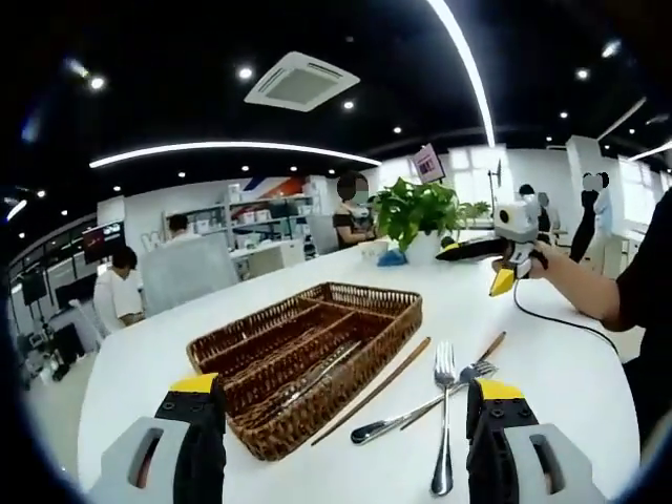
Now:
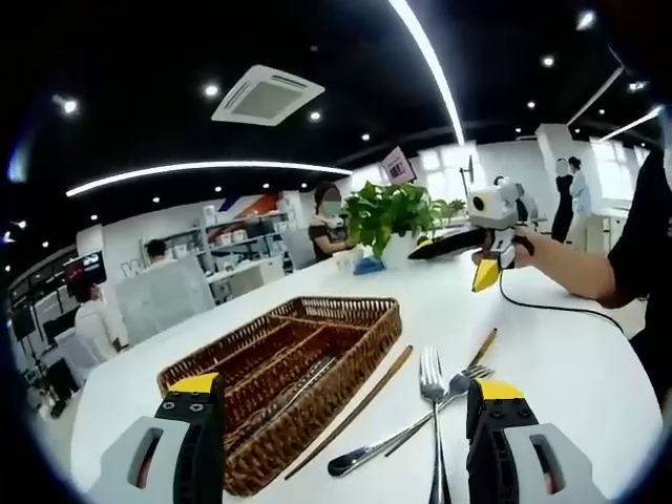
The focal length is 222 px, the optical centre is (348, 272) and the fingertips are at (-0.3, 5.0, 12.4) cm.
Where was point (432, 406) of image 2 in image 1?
[443, 391]
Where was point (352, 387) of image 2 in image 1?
[376, 368]
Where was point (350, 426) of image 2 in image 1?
[373, 400]
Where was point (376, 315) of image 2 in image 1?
[399, 306]
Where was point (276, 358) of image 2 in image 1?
[306, 337]
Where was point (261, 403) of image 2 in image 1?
[291, 377]
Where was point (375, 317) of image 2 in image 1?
[398, 308]
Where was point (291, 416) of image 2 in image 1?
[323, 388]
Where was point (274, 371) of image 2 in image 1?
[306, 348]
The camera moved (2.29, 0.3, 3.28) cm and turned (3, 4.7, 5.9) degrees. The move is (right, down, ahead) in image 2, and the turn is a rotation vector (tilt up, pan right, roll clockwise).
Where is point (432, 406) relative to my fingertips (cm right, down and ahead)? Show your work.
Match in image 1: (443, 391)
Lens distortion: too large to triangulate
Depth ≈ 17.9 cm
Right of the camera ≈ 8.3 cm
Down from the camera ≈ 13.3 cm
Offset = (right, down, depth) − fingertips = (8.3, 13.3, 17.9) − (-0.3, 5.0, 12.4) = (8.6, 8.3, 5.5) cm
Would closing now pinch that exact spot? no
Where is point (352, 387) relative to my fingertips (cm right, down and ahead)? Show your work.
Match in image 1: (376, 368)
Lens distortion: too large to triangulate
Depth ≈ 22.5 cm
Right of the camera ≈ 0.5 cm
Down from the camera ≈ 12.9 cm
Offset = (right, down, depth) − fingertips = (0.5, 12.9, 22.5) − (-0.3, 5.0, 12.4) = (0.8, 7.9, 10.1) cm
Would closing now pinch that exact spot? no
